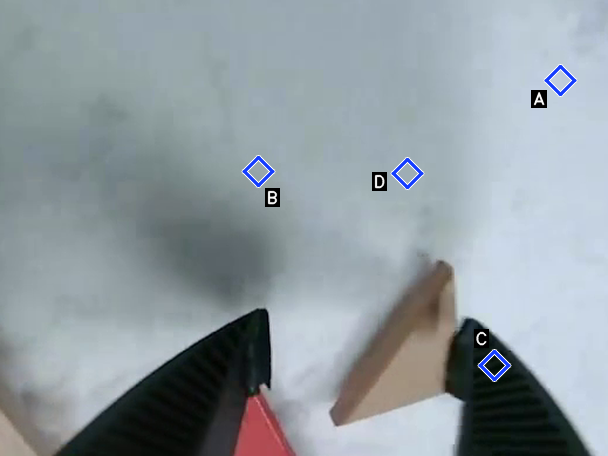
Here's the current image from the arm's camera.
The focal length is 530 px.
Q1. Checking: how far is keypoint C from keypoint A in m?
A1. Approximately 0.070 m

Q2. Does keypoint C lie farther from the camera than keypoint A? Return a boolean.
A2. False

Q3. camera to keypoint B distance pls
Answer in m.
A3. Approximately 0.118 m

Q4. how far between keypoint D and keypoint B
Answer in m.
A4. Approximately 0.037 m

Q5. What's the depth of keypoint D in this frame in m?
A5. Approximately 0.128 m

